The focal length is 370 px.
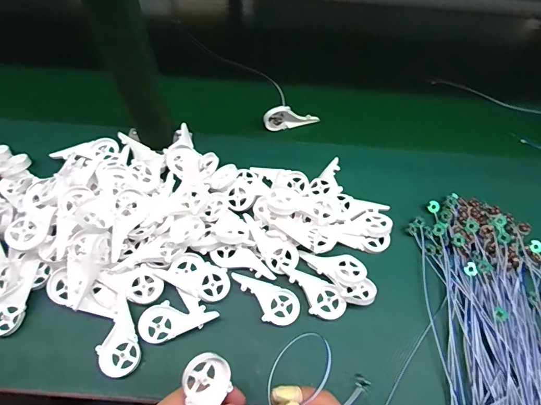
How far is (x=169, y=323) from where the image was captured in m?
0.462

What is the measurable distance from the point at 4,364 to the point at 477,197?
66.0cm

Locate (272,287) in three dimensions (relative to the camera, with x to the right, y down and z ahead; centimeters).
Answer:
(0.3, 11.2, 48.9)

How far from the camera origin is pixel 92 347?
0.430 meters

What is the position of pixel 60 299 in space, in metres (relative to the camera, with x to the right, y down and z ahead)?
(-0.253, 0.116, 0.446)

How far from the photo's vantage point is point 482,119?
2.124 feet

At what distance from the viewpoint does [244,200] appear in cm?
53.1

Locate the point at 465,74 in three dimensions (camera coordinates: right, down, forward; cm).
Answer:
(78.5, -51.4, 149.0)

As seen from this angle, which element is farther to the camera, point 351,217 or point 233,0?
point 233,0

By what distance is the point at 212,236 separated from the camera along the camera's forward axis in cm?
49.2

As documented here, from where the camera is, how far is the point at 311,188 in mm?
549

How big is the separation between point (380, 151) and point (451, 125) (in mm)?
136

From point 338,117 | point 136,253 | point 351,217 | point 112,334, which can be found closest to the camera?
point 112,334

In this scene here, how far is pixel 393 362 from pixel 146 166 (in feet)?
1.346

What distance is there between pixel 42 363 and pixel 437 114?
0.678 metres

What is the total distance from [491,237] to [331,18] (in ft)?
4.367

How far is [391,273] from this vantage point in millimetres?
514

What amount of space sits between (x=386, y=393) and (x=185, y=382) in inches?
9.46

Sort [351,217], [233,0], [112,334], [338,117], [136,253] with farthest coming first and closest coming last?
[233,0]
[338,117]
[351,217]
[136,253]
[112,334]

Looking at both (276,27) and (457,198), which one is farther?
(276,27)

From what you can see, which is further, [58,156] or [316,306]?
[58,156]

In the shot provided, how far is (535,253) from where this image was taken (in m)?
0.524

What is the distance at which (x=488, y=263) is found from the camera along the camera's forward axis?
1.639 ft
